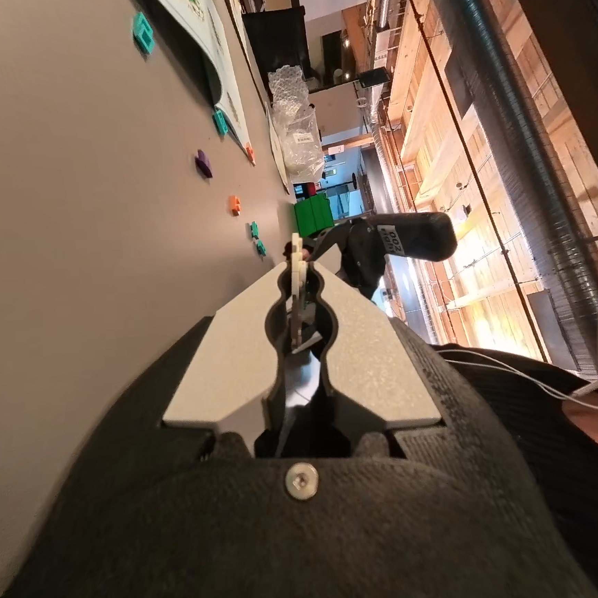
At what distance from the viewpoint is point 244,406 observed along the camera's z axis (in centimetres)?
6.8

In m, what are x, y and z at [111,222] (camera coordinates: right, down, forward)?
(-0.060, -0.025, 0.090)

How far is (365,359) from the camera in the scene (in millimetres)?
80

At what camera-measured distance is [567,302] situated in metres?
2.167

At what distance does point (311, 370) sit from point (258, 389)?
320 mm

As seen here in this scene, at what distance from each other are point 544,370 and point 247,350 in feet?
1.060

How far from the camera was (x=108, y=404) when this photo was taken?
0.075m

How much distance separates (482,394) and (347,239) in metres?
0.185

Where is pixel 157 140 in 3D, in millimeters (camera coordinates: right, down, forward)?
(-65, -74, 128)

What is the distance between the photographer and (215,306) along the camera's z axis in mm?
152

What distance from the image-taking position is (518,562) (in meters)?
0.042

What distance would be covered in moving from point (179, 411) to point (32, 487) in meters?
0.028

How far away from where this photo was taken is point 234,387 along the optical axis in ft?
0.238

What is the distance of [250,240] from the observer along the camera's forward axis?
24.9 cm

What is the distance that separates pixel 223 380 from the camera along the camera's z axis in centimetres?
7.4

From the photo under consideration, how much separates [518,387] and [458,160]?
5.681 meters

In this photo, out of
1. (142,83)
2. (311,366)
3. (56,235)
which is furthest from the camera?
(311,366)

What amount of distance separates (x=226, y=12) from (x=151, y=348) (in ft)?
1.701

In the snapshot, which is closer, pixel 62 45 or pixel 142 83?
pixel 62 45

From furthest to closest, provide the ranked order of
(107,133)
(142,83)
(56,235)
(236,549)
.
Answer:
(142,83) > (107,133) > (56,235) > (236,549)

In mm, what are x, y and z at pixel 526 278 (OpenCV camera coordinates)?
(2796, -258, 3337)

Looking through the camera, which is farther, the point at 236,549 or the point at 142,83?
the point at 142,83
